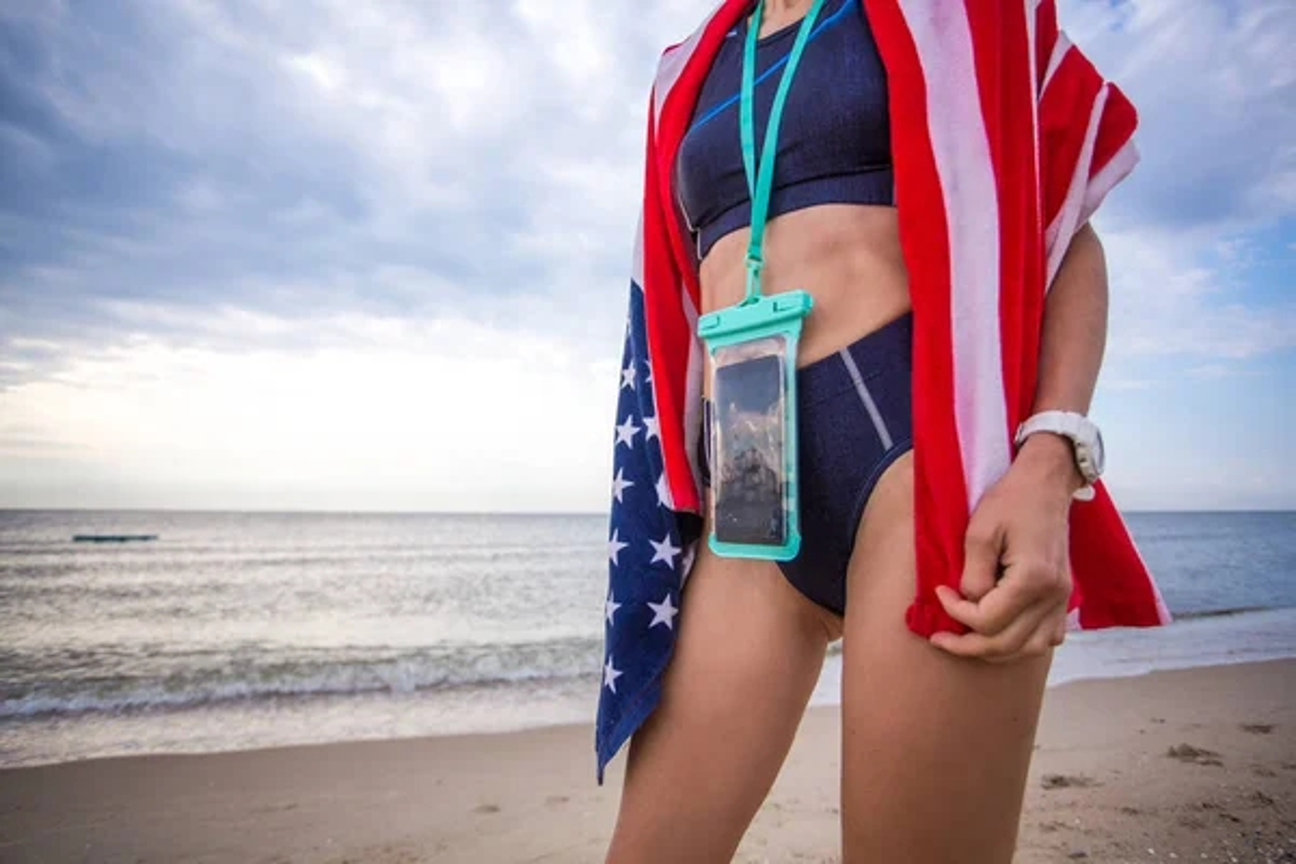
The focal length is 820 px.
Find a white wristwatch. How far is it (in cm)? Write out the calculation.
Pixel: (1078, 441)
Endpoints: (1040, 413), (1100, 471)
Apparent span = sqrt((1100 - 1040)^2 + (471 - 413)^2) = 83 px
Real span: about 6.0 cm
Depth = focal length * real span / apparent span = 820 * 6.0 / 83 = 59.3 cm
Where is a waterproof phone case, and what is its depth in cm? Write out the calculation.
Pixel: (754, 426)
Endpoints: (752, 556), (759, 299)
Apparent span = sqrt((759 - 752)^2 + (556 - 299)^2) = 257 px
Real span: about 22.3 cm
Depth = focal length * real span / apparent span = 820 * 22.3 / 257 = 71.2 cm
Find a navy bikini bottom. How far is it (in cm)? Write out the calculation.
Pixel: (843, 450)
Endpoints: (804, 592), (886, 322)
Apparent span = sqrt((886 - 804)^2 + (592 - 322)^2) = 282 px
Real span: about 23.6 cm
Depth = focal length * real span / apparent span = 820 * 23.6 / 282 = 68.6 cm
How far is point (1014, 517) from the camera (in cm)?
55.4
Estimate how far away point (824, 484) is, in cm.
69.6
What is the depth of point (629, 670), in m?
0.817
